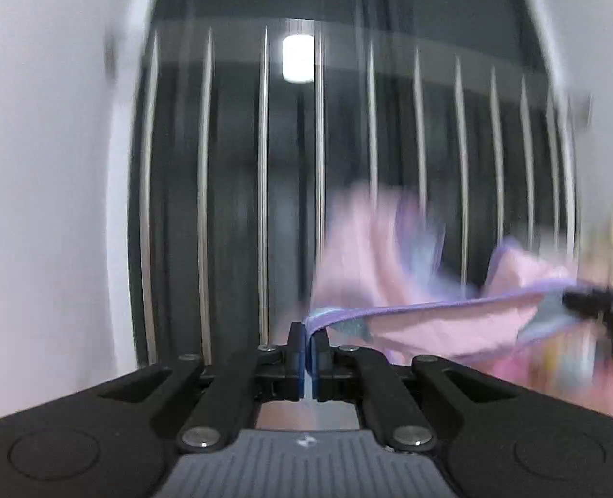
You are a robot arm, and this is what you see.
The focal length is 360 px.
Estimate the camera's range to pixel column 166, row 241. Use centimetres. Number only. 81.8
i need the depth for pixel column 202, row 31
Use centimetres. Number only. 84.9
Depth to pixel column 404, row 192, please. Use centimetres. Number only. 89.4
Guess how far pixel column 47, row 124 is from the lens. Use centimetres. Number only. 48.5
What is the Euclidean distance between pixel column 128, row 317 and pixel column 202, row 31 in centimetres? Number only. 79.5
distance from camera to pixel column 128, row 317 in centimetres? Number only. 83.5
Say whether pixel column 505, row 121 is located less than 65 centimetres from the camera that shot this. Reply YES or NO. NO.
